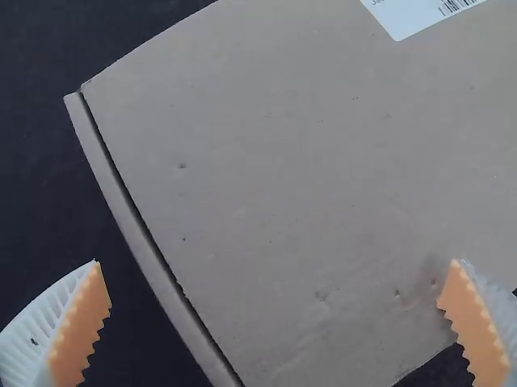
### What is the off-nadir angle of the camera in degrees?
Roughly 14°

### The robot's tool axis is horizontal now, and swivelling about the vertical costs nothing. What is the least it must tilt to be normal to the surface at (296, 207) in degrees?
Roughly 86°

